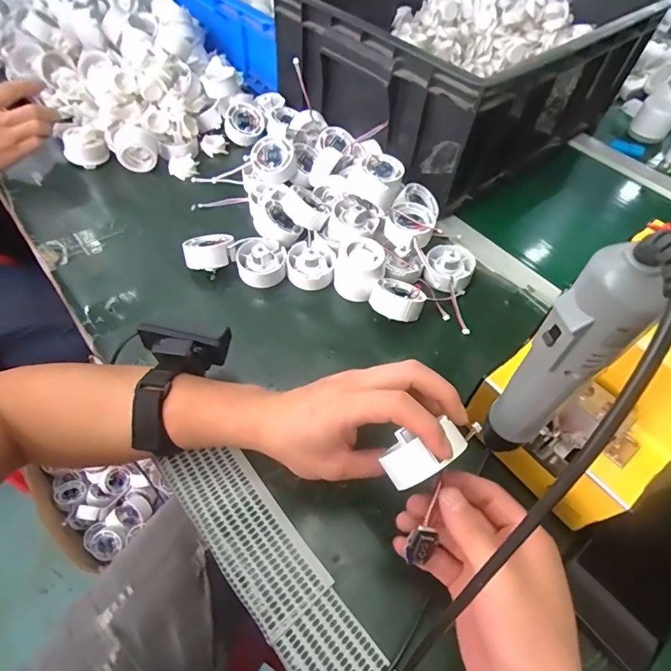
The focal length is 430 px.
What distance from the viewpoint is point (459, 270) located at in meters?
0.484

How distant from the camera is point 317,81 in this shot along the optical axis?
1.896ft

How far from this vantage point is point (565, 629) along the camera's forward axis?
22.9cm

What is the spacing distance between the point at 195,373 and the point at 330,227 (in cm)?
24.3

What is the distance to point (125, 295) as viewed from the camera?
45.2 cm

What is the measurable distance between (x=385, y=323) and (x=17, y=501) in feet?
3.321

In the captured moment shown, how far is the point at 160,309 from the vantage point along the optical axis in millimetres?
456

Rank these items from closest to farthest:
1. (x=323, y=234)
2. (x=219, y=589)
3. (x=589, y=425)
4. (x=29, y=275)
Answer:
(x=589, y=425)
(x=219, y=589)
(x=323, y=234)
(x=29, y=275)

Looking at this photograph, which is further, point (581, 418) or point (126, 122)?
point (126, 122)

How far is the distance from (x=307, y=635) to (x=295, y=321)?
0.277 metres

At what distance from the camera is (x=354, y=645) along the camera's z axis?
289 mm

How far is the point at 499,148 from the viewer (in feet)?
1.760

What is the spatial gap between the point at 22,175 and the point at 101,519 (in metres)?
0.620

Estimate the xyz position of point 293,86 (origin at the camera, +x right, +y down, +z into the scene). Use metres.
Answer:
(-0.061, -0.362, 0.622)

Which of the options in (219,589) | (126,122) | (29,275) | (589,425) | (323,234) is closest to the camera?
(589,425)

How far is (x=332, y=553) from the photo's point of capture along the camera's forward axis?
323 mm

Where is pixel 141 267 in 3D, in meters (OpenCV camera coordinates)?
(-0.221, -0.077, 0.487)

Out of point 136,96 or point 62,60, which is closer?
point 136,96

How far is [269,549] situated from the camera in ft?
1.056

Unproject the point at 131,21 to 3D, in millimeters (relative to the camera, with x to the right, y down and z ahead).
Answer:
(-304, -468, 636)

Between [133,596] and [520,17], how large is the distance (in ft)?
3.096

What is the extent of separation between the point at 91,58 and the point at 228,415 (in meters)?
0.670
